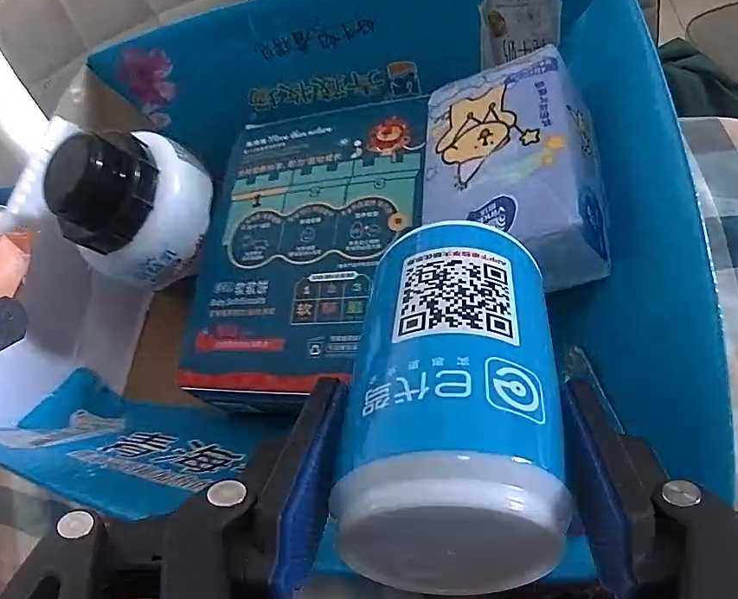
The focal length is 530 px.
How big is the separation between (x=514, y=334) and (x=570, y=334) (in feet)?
0.368

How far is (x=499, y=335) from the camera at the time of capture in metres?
0.102

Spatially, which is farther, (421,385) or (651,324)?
(651,324)

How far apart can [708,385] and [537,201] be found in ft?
0.276

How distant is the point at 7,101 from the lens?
28.89 inches

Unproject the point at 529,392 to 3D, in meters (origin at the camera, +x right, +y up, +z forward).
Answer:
(0.029, -0.018, 0.095)

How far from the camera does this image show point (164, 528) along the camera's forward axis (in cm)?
7.9

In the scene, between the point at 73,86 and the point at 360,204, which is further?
the point at 73,86

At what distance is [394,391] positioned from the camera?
9.8cm

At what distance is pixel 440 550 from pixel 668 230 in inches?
4.89

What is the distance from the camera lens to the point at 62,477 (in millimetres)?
182

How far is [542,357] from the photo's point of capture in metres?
0.105

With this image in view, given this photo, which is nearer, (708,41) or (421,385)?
(421,385)

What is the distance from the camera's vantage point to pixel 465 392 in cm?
9.2

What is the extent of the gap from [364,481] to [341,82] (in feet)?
0.807

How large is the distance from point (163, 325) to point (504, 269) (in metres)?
0.262

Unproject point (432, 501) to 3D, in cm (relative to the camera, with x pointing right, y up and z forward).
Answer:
(0.9, -3.2, 8.0)

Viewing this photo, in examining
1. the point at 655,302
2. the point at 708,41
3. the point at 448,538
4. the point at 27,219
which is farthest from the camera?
the point at 708,41

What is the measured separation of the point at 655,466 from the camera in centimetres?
7.8

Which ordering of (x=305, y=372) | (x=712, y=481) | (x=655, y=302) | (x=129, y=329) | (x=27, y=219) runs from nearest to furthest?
(x=712, y=481)
(x=655, y=302)
(x=305, y=372)
(x=27, y=219)
(x=129, y=329)

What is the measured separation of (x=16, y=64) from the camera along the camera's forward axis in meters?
0.608

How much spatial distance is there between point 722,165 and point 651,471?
25.6cm

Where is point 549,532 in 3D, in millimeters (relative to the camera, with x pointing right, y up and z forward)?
(30, -42, 83)
